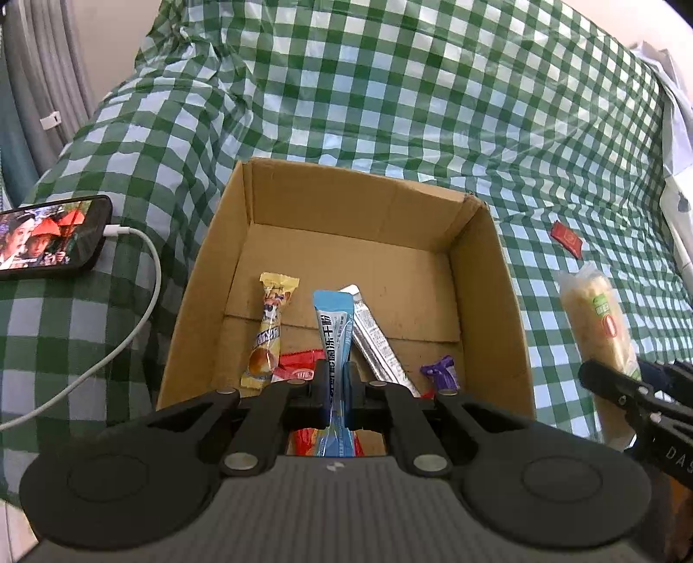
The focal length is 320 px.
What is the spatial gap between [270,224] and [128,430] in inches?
14.03

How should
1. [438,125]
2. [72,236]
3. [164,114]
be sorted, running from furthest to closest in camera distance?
[438,125]
[164,114]
[72,236]

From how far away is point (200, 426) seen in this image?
6.9cm

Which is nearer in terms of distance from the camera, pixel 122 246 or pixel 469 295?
pixel 122 246

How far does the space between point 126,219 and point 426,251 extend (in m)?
0.36

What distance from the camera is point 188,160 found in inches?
13.47

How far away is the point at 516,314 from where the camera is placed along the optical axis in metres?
0.27

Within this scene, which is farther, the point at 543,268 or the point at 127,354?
the point at 543,268

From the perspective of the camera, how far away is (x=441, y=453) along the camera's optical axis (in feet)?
0.20

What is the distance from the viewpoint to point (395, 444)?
6.7 cm

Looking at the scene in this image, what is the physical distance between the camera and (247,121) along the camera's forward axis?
0.47m

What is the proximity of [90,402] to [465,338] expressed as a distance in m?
0.37

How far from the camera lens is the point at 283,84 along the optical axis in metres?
0.48

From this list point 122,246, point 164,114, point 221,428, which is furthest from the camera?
point 164,114

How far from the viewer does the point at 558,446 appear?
0.179ft

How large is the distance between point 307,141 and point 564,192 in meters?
0.59

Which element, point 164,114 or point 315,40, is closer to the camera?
point 164,114

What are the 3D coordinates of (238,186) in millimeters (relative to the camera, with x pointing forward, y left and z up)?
(317, 105, 109)

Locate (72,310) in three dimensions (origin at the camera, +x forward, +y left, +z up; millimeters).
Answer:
(181, 198, -16)

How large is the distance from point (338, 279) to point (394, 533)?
1.116 ft

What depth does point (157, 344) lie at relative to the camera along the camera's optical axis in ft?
0.89

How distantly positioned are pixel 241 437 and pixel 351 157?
0.55 metres

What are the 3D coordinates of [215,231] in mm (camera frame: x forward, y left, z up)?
(271, 109, 52)
